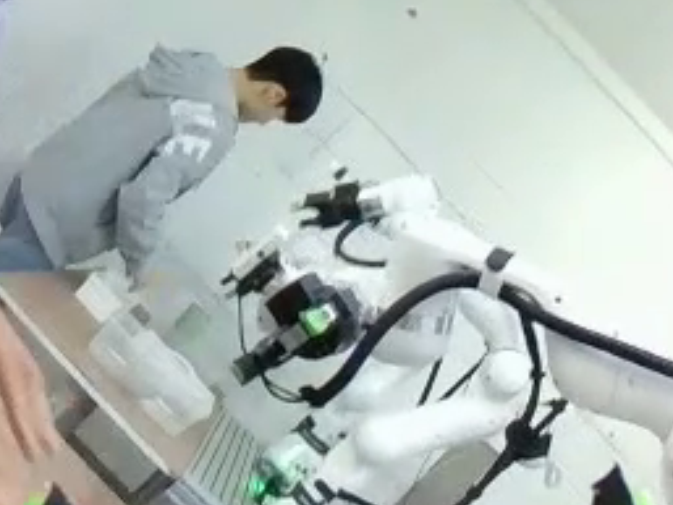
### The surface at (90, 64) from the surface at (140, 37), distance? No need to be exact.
About 0.21 m apart.

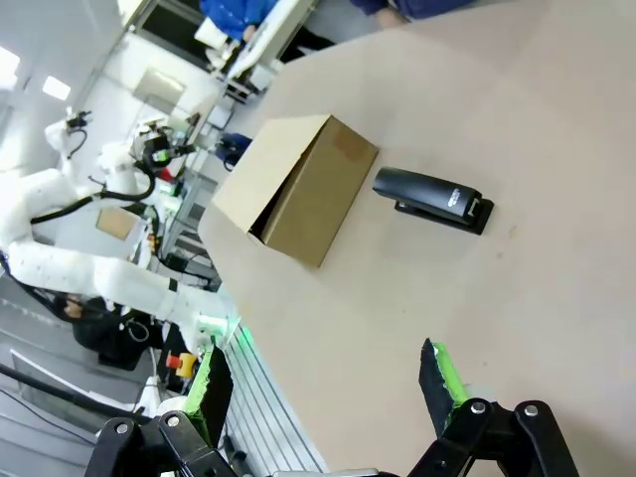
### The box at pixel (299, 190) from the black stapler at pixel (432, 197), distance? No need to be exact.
About 0.18 m apart.

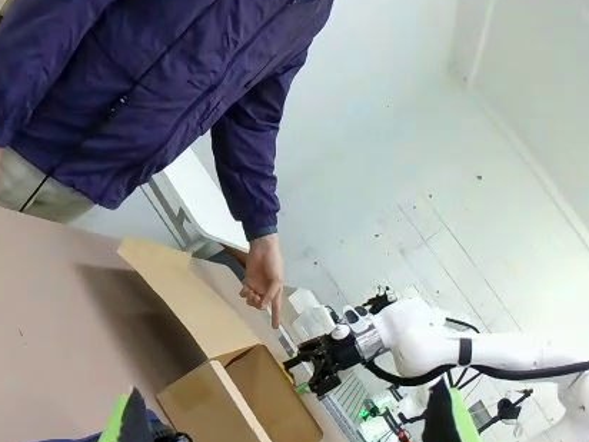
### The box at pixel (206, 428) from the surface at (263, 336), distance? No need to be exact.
About 0.60 m apart.

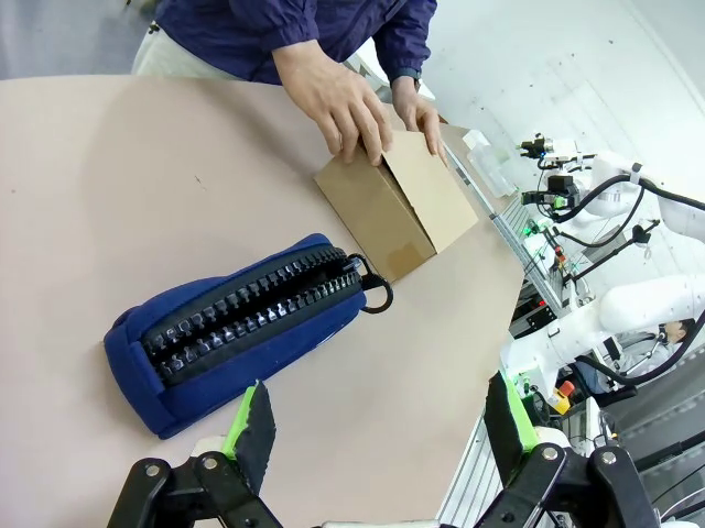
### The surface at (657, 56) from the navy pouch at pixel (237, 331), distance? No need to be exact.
About 3.66 m apart.

